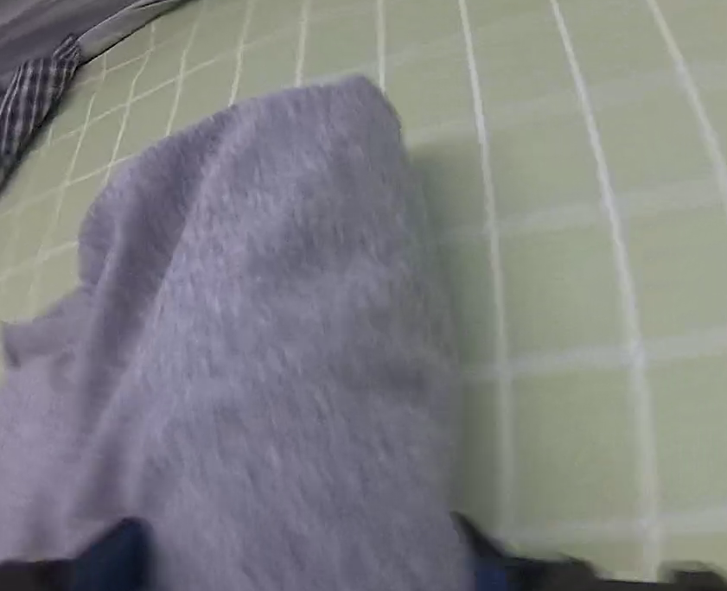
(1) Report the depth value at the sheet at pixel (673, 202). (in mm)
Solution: 187 millimeters
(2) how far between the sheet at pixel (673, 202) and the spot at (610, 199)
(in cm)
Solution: 2.1 centimeters
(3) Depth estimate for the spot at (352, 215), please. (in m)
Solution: 0.148 meters
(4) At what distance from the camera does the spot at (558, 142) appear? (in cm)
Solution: 21.5 centimeters
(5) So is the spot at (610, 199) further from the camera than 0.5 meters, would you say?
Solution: No
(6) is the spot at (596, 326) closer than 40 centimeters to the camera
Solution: Yes
